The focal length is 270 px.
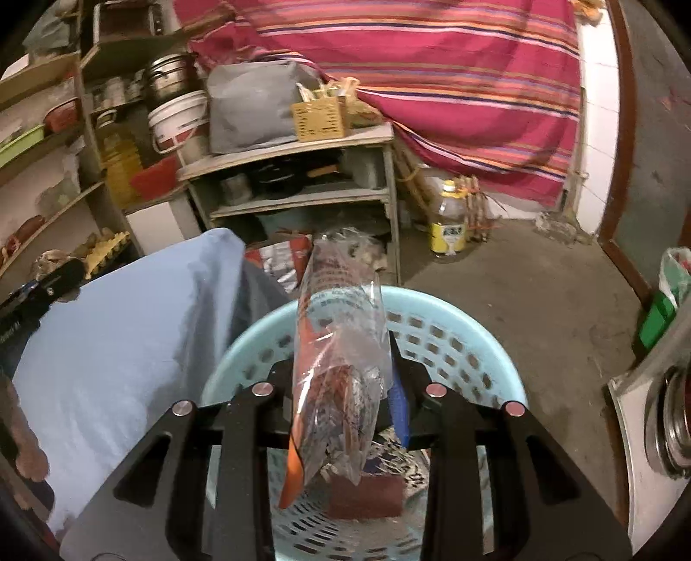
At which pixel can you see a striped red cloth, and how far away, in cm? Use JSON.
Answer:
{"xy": [432, 65], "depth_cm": 76.9}

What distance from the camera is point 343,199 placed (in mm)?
845

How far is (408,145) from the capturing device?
3.334 ft

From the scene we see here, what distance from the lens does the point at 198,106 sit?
85.2 centimetres

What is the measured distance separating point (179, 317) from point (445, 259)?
1002mm

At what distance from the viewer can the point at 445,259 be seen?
1061 millimetres

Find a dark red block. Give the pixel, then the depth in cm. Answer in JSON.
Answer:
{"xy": [367, 492], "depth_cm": 23.9}

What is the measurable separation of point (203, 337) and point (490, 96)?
4.079ft

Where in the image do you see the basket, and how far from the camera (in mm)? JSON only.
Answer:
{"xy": [454, 328], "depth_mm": 221}

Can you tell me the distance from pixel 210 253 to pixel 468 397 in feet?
1.37

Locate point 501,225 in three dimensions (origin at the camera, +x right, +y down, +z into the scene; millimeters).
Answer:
(822, -263, 1210)

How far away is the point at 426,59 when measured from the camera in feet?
2.48

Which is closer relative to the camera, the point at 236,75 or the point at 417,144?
the point at 236,75

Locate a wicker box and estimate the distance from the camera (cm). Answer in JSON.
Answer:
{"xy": [320, 117], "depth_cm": 67.9}

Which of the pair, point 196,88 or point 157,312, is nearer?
point 157,312

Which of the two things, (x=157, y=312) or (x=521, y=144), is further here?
(x=521, y=144)

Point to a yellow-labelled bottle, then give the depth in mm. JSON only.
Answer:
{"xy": [449, 225], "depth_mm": 953}

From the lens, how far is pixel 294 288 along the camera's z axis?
1.06m

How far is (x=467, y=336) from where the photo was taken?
8.26 inches

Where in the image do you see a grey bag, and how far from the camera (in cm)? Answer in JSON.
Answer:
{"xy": [251, 104], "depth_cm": 71.5}

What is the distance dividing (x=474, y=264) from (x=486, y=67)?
2.813ft

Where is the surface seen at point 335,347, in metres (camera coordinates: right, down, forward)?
(-0.003, 0.023, 0.082)

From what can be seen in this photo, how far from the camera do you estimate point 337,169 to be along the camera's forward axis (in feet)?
2.86
